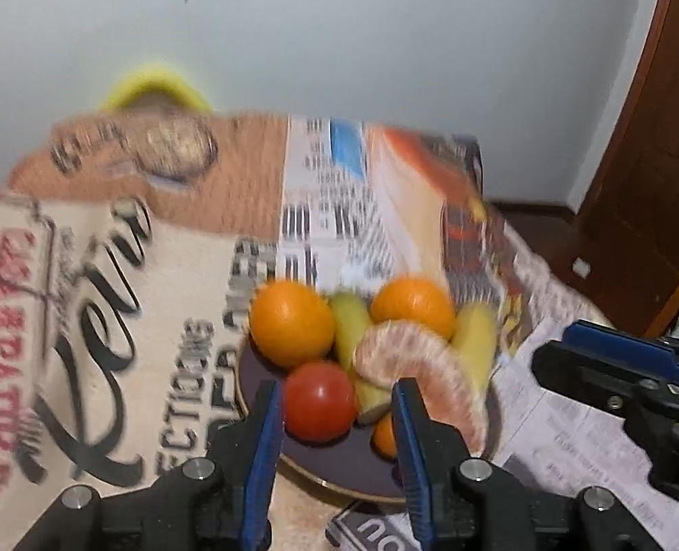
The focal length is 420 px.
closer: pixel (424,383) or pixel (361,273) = pixel (424,383)
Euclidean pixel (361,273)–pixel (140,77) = 104.0 cm
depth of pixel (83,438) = 20.8 cm
